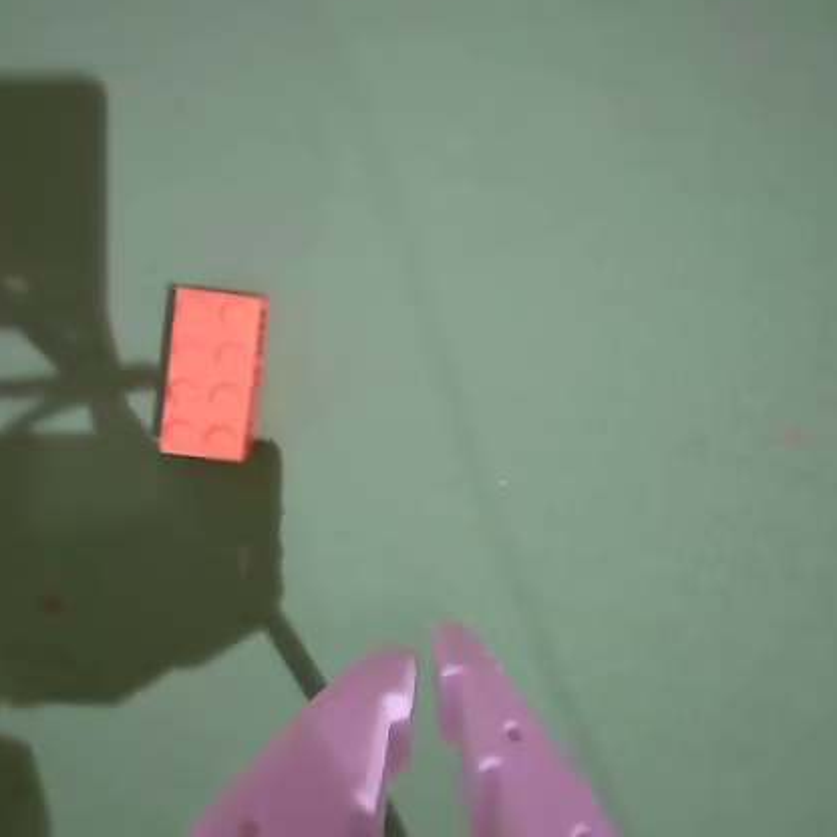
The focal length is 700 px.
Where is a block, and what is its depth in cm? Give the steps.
Position in the image: (218, 328)
Edge pixels: (205, 457), (221, 293)
Apparent span = sqrt((221 - 205)^2 + (457 - 293)^2) = 165 px
True span ≈ 3.5 cm
Distance from the camera = focal length * true span / apparent span = 700 * 3.5 / 165 = 14.8 cm
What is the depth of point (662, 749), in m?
0.143
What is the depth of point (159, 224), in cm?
15.8
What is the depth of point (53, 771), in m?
0.161
